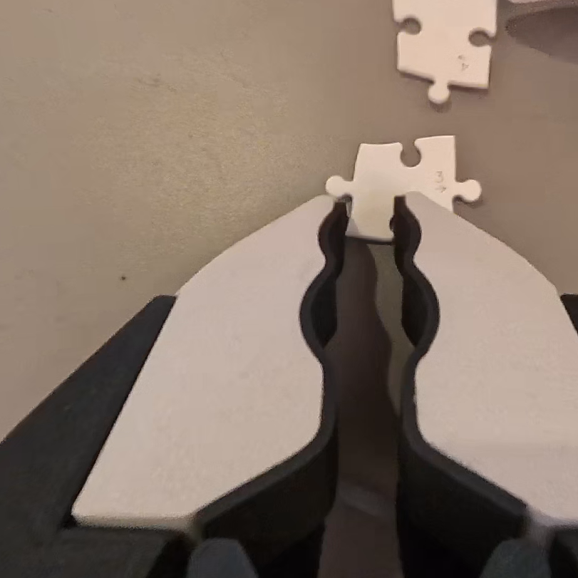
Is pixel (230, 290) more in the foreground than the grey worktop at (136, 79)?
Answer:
yep
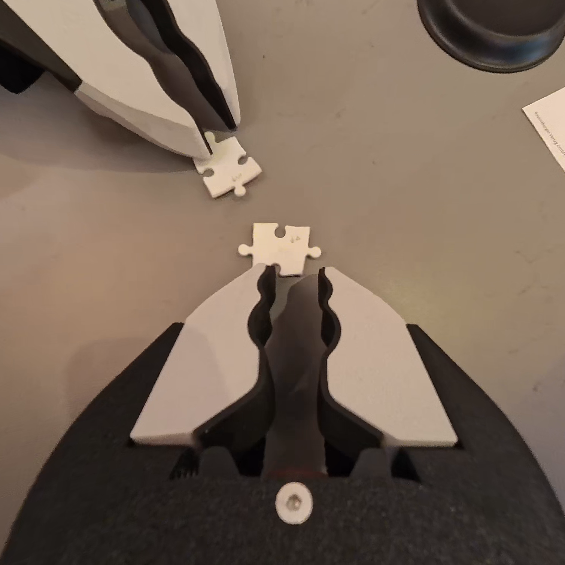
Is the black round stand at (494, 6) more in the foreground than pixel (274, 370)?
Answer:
nope
